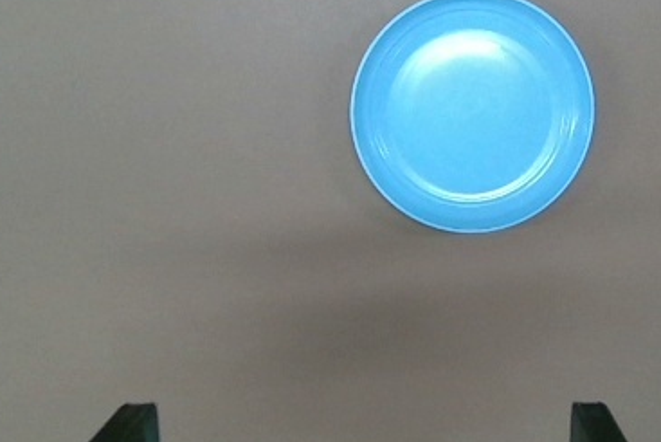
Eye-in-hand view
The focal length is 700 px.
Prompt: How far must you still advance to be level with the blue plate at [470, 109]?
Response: 42.8 cm

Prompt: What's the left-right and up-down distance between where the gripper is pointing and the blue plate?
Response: right by 6.0 cm / up by 6.2 cm

